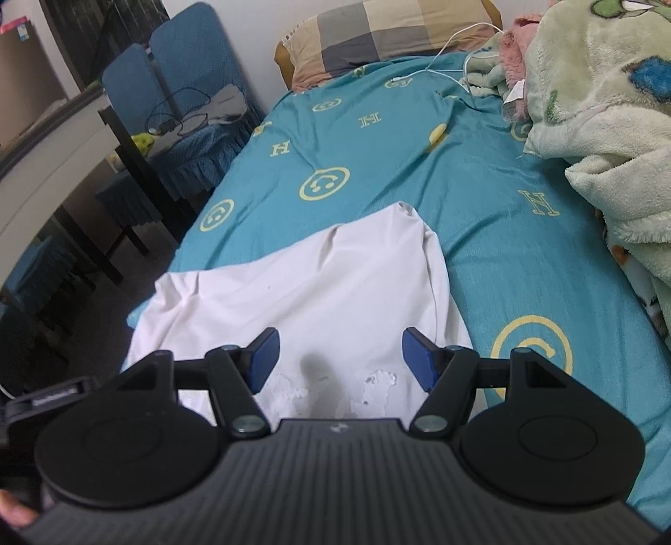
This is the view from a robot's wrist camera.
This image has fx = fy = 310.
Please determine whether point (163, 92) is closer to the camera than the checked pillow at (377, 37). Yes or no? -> No.
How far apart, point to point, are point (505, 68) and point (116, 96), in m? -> 1.609 meters.
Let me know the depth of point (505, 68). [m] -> 0.419 meters.
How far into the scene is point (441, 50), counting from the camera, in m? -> 0.742 meters.
